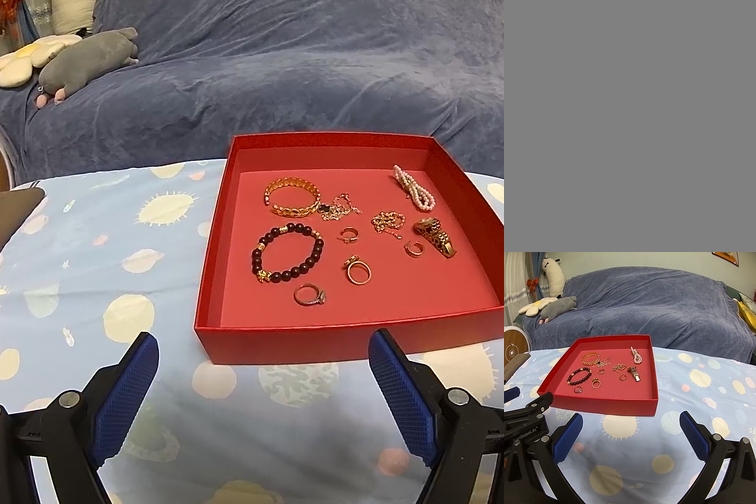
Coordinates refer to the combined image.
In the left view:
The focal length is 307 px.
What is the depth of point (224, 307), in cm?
22.7
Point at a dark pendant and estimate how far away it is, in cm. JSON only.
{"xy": [325, 208], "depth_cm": 29.6}
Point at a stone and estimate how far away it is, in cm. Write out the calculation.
Pixel: (310, 294)
Edge pixels: (294, 297), (325, 292)
Size in pixels = sqrt((325 - 294)**2 + (297 - 292)**2) = 31 px
True size ~ 2.4 cm
Depth = focal length * true size / size in pixels = 307 * 2.4 / 31 = 23.8 cm
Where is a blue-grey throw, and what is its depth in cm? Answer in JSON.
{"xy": [313, 51], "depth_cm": 82.8}
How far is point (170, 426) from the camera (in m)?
0.165
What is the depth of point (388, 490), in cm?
12.8
